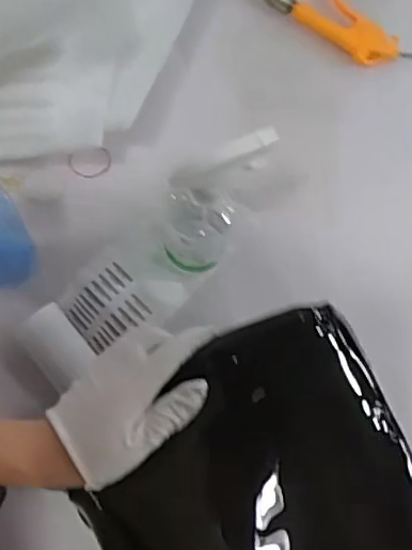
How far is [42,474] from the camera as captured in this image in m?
0.427

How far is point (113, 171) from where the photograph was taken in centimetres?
72.8

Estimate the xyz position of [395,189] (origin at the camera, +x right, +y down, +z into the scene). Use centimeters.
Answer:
(22.2, -10.1, 72.9)

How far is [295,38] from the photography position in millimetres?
789

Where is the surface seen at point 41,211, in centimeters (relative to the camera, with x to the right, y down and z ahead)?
(-19.9, -7.6, 71.7)

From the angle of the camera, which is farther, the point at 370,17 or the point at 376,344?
the point at 370,17

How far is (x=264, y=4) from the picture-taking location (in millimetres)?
809

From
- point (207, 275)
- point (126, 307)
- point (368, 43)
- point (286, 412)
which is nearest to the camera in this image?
point (286, 412)

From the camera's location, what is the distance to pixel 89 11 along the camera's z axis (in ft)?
2.114

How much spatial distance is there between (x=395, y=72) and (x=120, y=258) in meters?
0.434

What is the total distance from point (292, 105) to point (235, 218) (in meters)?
0.162

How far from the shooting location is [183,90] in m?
0.698

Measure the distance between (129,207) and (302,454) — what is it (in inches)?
13.16

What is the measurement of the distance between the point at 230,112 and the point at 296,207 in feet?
0.446

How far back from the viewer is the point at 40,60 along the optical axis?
1.993 feet

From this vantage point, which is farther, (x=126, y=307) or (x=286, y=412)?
(x=126, y=307)

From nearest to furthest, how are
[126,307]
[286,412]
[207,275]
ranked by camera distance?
[286,412] < [126,307] < [207,275]

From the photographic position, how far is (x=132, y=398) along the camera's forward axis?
0.444 m

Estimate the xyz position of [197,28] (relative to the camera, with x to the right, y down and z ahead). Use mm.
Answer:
(-10, -297, 727)

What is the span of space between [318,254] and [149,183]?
0.216m

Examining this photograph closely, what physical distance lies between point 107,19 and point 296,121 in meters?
0.249

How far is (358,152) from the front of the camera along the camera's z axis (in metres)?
0.739

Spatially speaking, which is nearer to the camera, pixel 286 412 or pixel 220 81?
pixel 286 412
